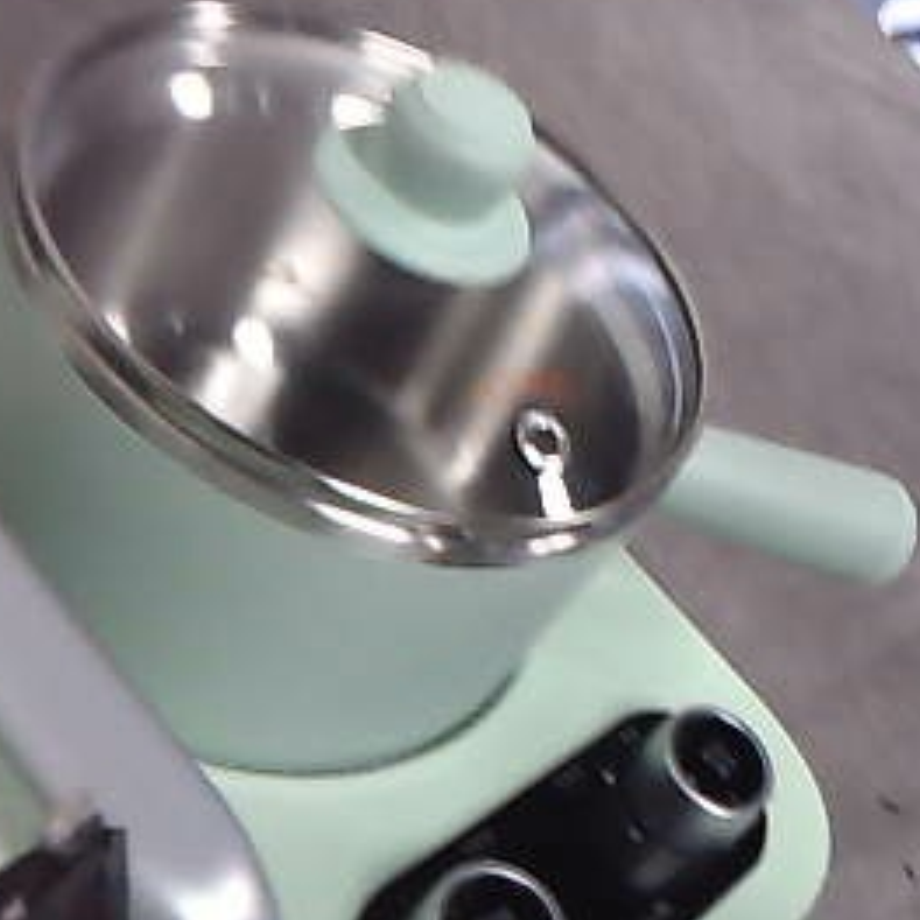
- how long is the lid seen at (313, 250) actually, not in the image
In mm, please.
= 155
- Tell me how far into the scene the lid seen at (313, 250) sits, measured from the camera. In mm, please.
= 331
